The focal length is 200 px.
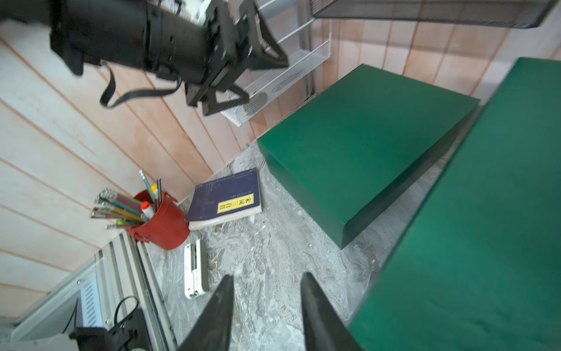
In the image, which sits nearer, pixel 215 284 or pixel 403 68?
pixel 215 284

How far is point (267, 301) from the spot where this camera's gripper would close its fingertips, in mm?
313

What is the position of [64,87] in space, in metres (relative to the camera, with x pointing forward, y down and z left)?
(0.349, -0.143, 0.366)

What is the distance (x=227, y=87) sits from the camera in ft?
0.780

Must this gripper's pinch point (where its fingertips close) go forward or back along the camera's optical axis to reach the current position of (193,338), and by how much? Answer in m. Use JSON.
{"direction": "back", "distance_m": 0.035}

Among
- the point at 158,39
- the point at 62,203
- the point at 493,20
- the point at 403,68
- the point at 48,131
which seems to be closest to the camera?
the point at 158,39

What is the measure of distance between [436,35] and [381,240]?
419 millimetres

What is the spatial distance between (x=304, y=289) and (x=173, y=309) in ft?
1.398

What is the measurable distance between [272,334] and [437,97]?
50.1cm

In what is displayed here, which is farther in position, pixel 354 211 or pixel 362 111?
pixel 362 111

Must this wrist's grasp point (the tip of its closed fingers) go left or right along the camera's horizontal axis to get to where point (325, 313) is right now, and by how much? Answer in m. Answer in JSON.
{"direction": "right", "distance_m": 0.019}

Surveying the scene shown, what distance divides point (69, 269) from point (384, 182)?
0.757 metres

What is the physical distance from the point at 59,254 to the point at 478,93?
1.013 m

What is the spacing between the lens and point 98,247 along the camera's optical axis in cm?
52.9

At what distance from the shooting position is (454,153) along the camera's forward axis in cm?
18.0

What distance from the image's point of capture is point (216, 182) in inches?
22.07

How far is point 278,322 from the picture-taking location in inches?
13.24

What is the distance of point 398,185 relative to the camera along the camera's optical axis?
0.337m

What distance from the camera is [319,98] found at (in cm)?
46.8

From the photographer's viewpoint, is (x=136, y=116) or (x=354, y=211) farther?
(x=136, y=116)

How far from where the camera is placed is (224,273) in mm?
410

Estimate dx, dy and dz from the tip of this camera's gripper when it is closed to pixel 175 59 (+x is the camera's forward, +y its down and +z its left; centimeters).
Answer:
(9.3, -15.2, 9.1)

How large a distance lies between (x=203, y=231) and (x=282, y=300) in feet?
0.792

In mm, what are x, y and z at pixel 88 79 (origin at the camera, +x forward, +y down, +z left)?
(363, -161, 337)

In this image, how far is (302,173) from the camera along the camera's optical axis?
35.4 centimetres

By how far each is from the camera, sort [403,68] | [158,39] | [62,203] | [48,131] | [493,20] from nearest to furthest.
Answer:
[158,39] → [493,20] → [48,131] → [62,203] → [403,68]

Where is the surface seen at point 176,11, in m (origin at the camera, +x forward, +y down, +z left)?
(0.178, -0.137, 0.084)
